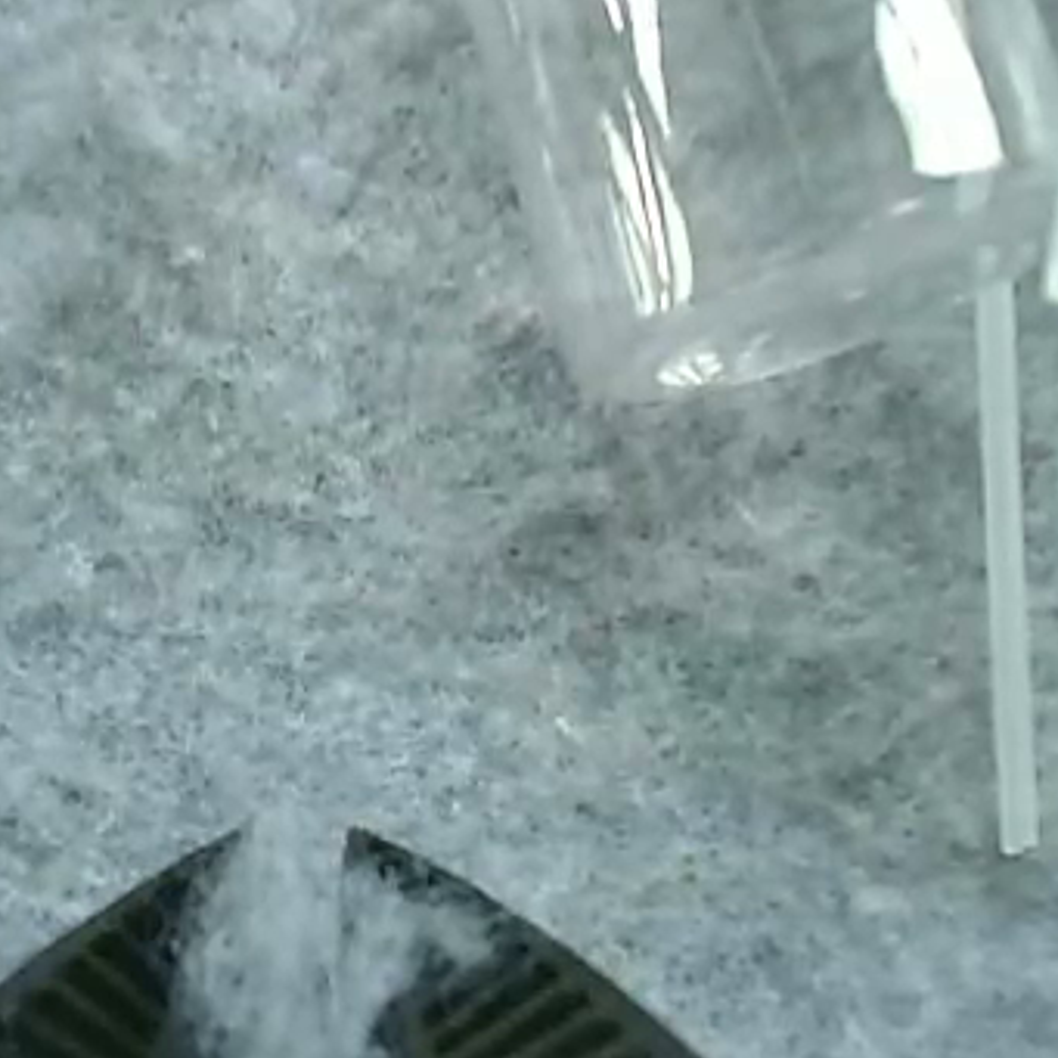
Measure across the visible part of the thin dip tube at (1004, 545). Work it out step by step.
True size ≈ 5.5 cm
Edge pixels: (993, 283), (1019, 854)
Size in pixels = √((1019 − 993)² + (854 − 283)²) = 572 px
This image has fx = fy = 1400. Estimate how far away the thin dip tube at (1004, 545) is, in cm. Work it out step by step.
Depth = focal length × true size / size in pixels = 1400 × 5.5 / 572 = 13.5 cm
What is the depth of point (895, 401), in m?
0.137
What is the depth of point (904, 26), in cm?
13.9
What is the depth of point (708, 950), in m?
0.134
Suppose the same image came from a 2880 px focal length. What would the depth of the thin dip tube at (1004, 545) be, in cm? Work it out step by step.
Depth = focal length × true size / size in pixels = 2880 × 5.5 / 572 = 27.7 cm
